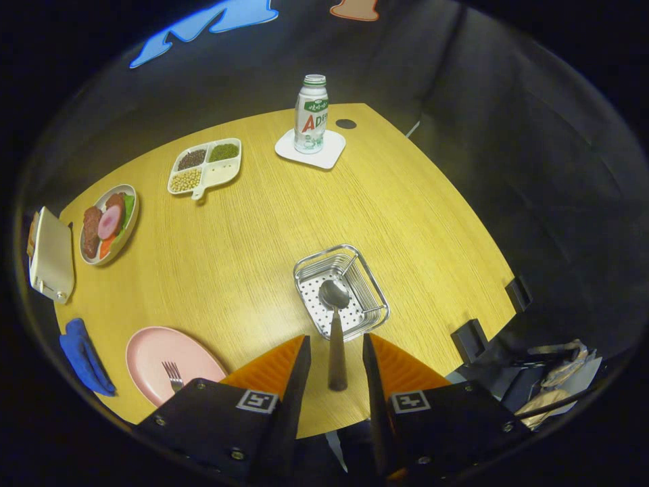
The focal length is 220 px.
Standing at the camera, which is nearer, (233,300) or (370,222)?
(233,300)

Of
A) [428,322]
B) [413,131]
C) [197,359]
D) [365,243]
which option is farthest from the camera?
[413,131]

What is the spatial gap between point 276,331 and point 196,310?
0.127 m

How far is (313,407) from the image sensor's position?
221 mm

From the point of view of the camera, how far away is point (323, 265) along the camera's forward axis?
0.953ft

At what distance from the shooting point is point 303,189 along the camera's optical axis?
0.403 metres

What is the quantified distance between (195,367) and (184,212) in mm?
306

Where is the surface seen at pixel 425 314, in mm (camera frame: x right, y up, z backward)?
(156, -127, -302)

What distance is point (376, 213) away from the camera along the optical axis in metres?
0.392

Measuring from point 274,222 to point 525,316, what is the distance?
83.5cm

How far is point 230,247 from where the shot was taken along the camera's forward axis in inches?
13.08

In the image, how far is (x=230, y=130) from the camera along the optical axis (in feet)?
1.609

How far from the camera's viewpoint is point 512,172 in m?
0.438

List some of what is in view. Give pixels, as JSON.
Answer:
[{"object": "white box", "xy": [50, 254]}, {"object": "blue cloth", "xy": [82, 355]}, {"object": "fork", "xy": [172, 375]}, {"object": "wire cutlery holder", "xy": [371, 287]}, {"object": "pink plate", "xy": [159, 348]}, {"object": "spoon", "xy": [335, 331]}]

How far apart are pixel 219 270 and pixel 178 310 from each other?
10.1 cm

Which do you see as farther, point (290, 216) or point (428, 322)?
point (290, 216)

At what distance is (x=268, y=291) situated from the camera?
0.303 meters

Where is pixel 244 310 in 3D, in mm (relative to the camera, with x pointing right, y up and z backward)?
(-114, -107, -285)
